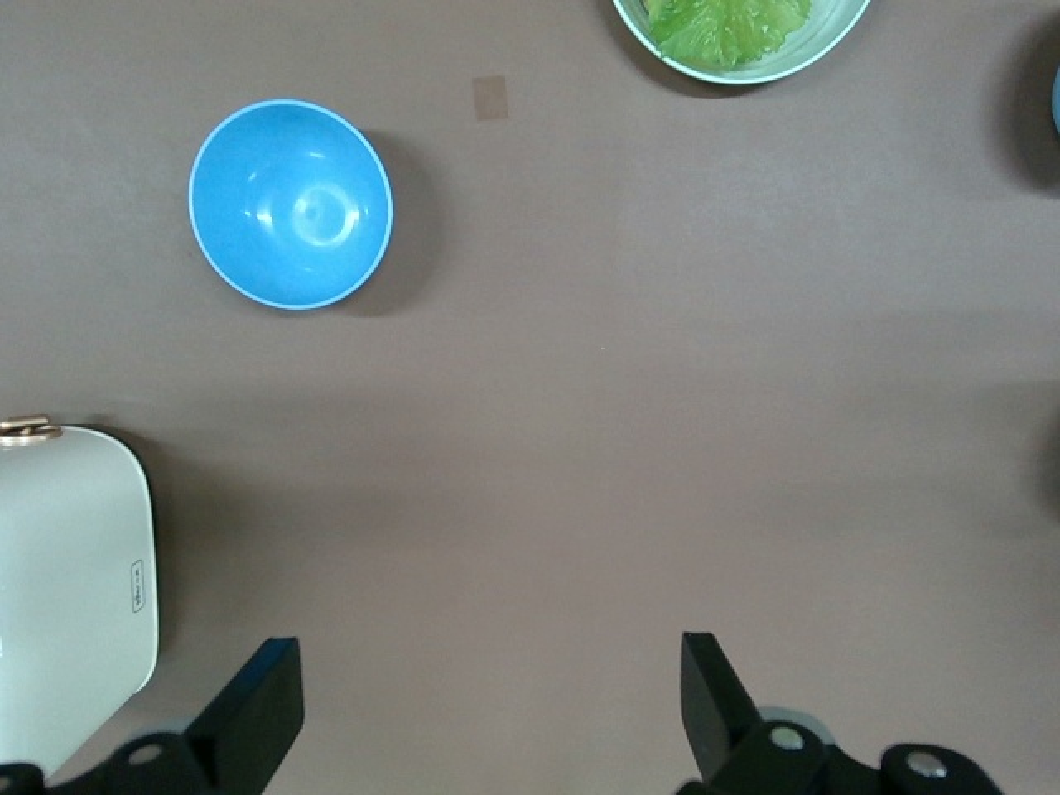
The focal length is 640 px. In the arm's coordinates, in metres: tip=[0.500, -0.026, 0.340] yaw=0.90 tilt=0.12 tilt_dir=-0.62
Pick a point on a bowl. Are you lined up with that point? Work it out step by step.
Bowl: pixel (289, 186)
Where the gripper would land: (519, 393)
Error right in the picture ≈ -0.163 m
Error up in the picture ≈ 0.158 m
Picture right, in the arm's axes = (cos(yaw), sin(yaw)) = (cos(0.90), sin(0.90)) = (0.622, 0.783)
Picture up, in the arm's axes = (-sin(yaw), cos(yaw)) = (-0.783, 0.622)
Move = error right * picture right + error up * picture up = -0.163 * (0.622, 0.783) + 0.158 * (-0.783, 0.622) = (-0.225, -0.029) m
Target = tip + move = (0.500, -0.026) + (-0.225, -0.029) = (0.275, -0.055) m
Distance to move = sqrt((-0.225)^2 + (-0.029)^2) = 0.227 m
Lined up (within 0.02 m)? 0.227 >= 0.02, so no
